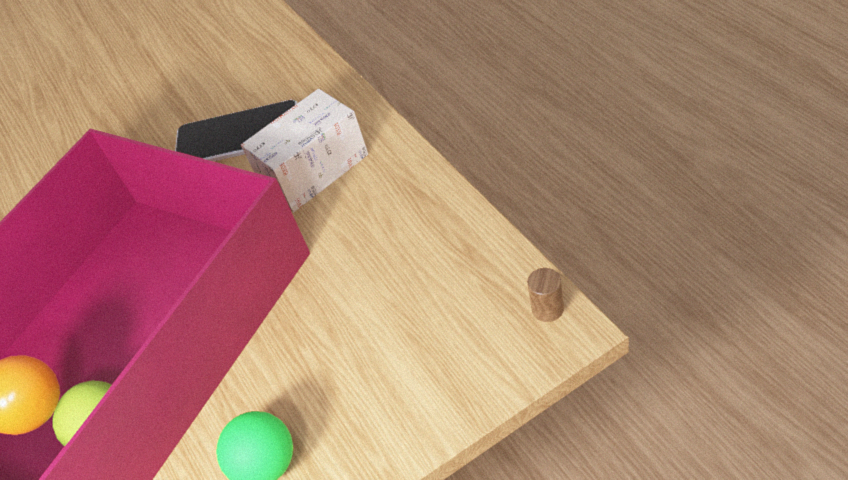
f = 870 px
Out of the cylinder at (x=545, y=294) and the box at (x=307, y=147), the one further from the camera is the box.
In this image, the depth of the spot at pixel (x=179, y=148) is roughly one thousand ninety-three millimetres.
Between the phone at (x=227, y=131) and the cylinder at (x=545, y=294), the distance is five hundred three millimetres.
